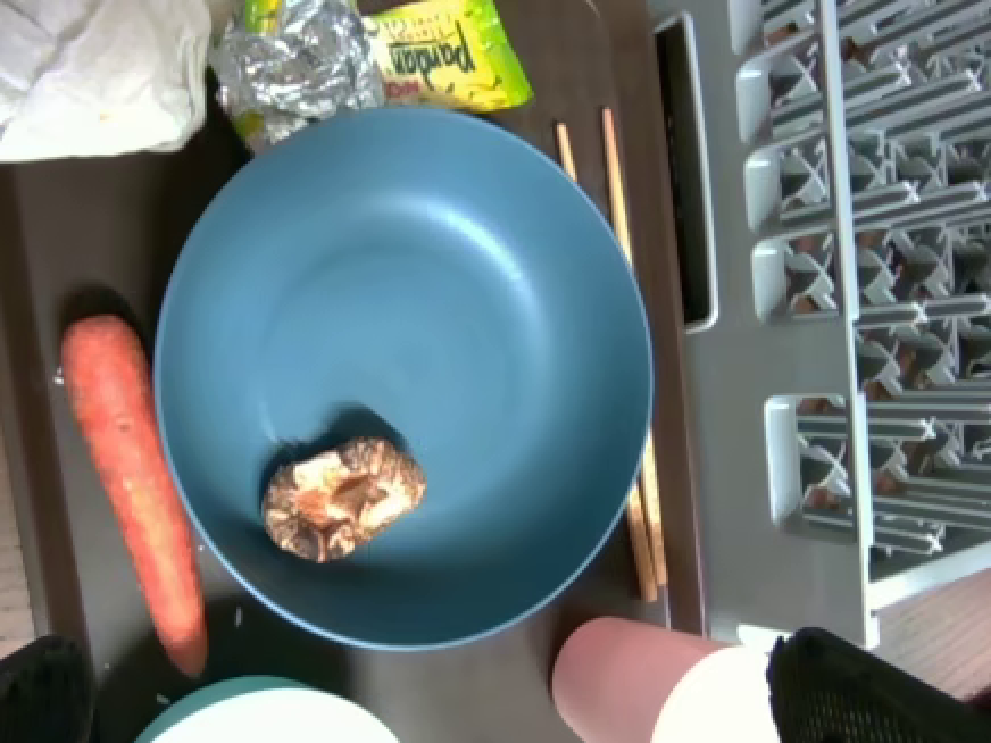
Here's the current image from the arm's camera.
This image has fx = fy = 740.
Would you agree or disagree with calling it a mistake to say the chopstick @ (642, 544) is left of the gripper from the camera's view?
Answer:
agree
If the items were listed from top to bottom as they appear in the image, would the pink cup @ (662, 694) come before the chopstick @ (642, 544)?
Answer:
no
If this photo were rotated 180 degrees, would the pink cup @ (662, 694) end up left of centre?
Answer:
yes
